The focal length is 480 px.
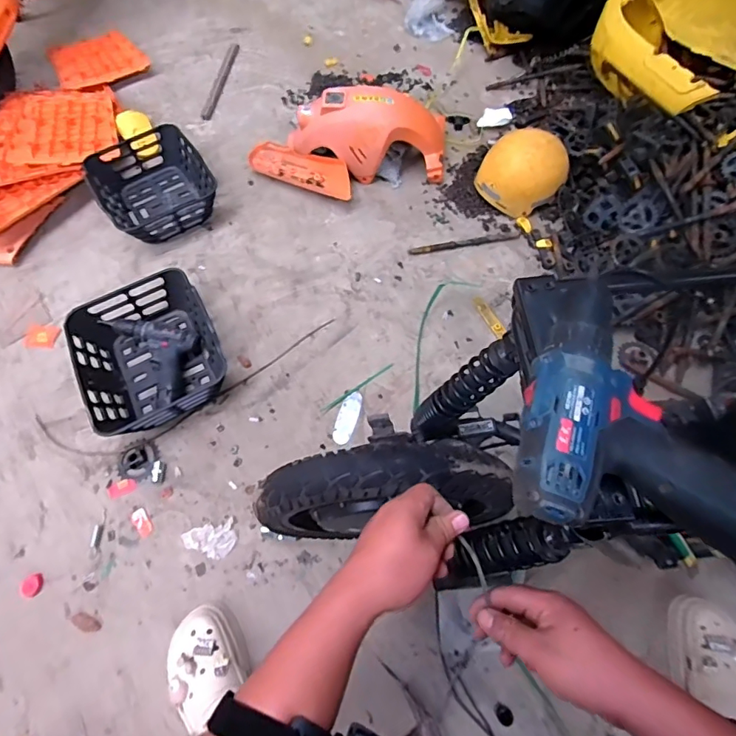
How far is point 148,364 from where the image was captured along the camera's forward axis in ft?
3.767

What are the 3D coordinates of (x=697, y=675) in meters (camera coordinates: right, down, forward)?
(0.541, 0.493, 0.845)

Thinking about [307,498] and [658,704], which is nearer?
[658,704]

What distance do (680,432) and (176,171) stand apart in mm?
1466

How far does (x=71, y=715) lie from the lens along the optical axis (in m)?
0.870

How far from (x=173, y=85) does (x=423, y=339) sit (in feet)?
4.497

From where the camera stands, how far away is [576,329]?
1.131 feet

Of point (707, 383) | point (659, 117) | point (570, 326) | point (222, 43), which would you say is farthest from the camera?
point (222, 43)

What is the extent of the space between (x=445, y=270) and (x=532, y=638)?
976 millimetres

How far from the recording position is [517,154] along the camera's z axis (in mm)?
1245

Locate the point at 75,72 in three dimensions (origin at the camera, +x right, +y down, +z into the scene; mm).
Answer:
(-1040, -1061, 1593)

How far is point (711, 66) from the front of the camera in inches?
56.01

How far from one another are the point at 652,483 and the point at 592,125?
146.0 cm

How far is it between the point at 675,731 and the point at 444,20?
2276 millimetres

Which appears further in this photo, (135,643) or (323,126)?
(323,126)

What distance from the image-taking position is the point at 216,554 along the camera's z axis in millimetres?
962

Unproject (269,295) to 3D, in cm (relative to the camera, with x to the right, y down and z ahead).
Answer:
(-25.5, -19.7, 122.5)

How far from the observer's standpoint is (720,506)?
0.306 m

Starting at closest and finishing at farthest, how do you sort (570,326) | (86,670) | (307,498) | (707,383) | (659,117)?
(570,326) < (307,498) < (86,670) < (707,383) < (659,117)

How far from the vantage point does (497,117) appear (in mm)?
1501

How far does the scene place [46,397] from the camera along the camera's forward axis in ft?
3.667

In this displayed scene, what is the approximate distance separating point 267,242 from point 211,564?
0.803 meters

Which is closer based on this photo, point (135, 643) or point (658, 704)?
point (658, 704)
